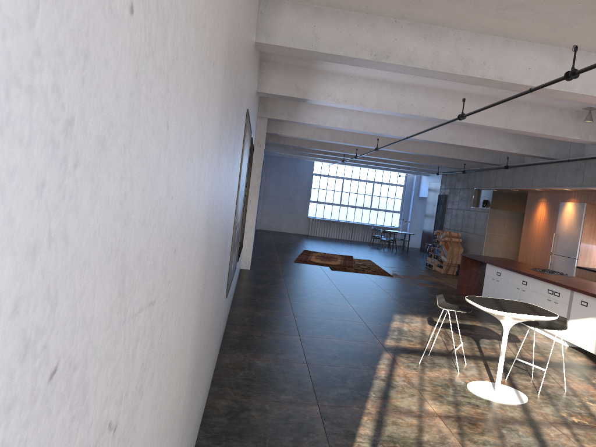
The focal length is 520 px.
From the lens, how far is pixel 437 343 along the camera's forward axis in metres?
7.30

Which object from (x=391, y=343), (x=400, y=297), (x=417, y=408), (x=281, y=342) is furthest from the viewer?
(x=400, y=297)

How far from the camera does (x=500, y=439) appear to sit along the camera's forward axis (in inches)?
171

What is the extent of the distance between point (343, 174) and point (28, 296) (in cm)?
2476

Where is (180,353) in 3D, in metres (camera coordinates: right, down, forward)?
(-0.57, 0.49, 2.12)

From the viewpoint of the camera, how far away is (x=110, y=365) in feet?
3.27

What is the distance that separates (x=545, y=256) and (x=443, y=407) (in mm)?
8923

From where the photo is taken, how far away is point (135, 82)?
3.08 feet

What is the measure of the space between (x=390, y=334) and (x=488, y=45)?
4.03 m

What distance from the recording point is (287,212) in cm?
2485

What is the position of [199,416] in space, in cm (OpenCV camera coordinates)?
(-87, 131, 371)

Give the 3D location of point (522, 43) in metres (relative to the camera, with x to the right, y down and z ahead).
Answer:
(2.40, -2.26, 6.11)

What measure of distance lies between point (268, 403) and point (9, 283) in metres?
4.20

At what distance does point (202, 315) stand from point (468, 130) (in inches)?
410

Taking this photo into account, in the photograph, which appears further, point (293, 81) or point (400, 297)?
point (400, 297)

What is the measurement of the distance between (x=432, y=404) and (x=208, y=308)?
2.66 m

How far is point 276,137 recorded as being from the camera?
56.5 feet

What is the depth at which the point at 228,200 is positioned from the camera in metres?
4.19

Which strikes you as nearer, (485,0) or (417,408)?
(417,408)

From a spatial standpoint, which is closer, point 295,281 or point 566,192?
point 295,281

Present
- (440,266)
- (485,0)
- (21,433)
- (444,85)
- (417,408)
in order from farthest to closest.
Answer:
(440,266) > (444,85) > (485,0) > (417,408) > (21,433)

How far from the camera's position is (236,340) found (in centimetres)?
623

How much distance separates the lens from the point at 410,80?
8.61m
